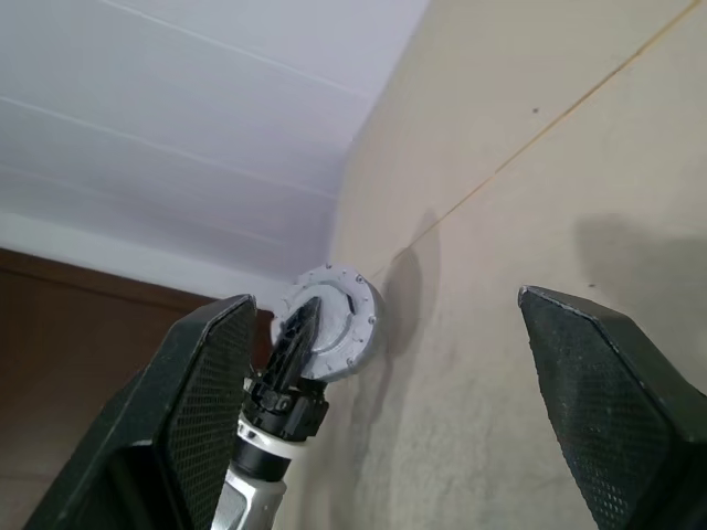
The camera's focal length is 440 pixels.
the spot at pixel <592, 216> observed depth (cm) ... 17.9
camera depth of the spot at pixel <614, 435> (cm) ... 6.8
the spot at pixel <324, 360> depth (from camera) (cm) ... 32.2
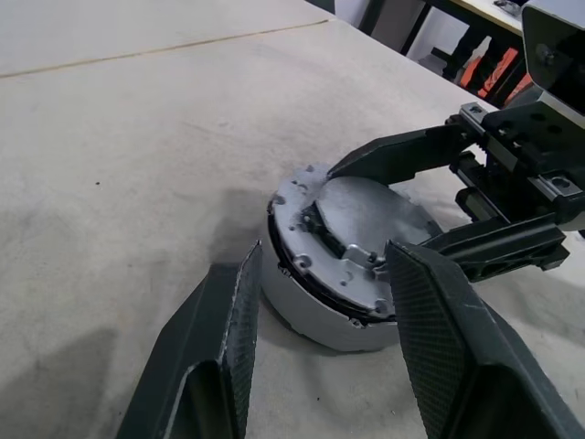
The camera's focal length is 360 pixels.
the spot at pixel <562, 28> observed depth (cm) ... 12.7
camera depth of the spot at pixel <354, 177> (cm) ... 17.3
the spot at pixel <350, 221> depth (from camera) (cm) ... 14.7
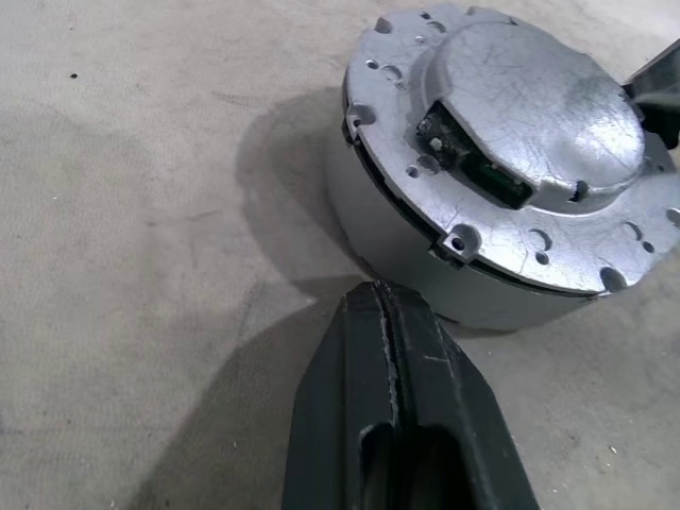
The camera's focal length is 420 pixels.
the spot at pixel <35, 285> observed depth (cm) ... 9.0
camera depth of the spot at pixel <322, 24> (cm) ... 16.2
the spot at pixel <632, 352> depth (from camera) (cm) ... 11.9
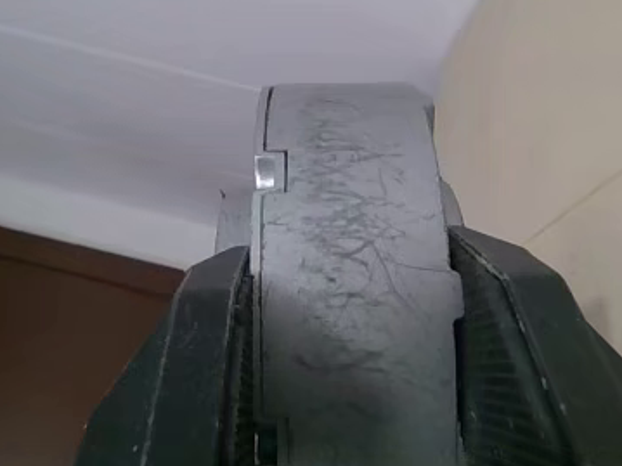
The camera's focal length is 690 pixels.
the spot at pixel <300, 420> observed depth (cm) ... 8.4
camera depth of the spot at pixel <236, 352> (cm) ... 7.1
the spot at pixel <375, 317> depth (from camera) (cm) ... 8.5
